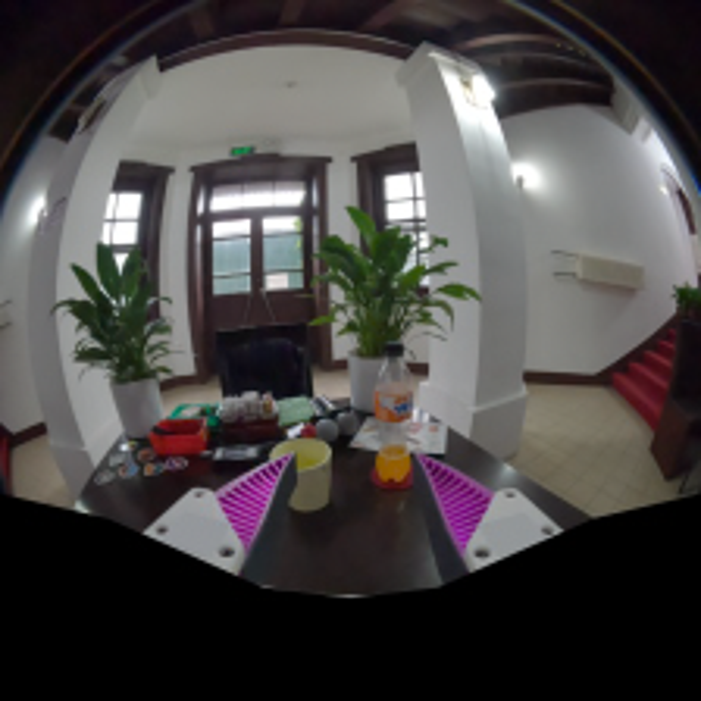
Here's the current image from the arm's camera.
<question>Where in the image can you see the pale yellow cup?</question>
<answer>(311, 477)</answer>
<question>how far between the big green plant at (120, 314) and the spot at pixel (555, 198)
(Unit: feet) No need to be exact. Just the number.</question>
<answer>12</answer>
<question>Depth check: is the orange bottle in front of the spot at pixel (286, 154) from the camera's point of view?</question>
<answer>Yes.</answer>
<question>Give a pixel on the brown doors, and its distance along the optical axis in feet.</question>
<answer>(258, 258), 12 feet</answer>
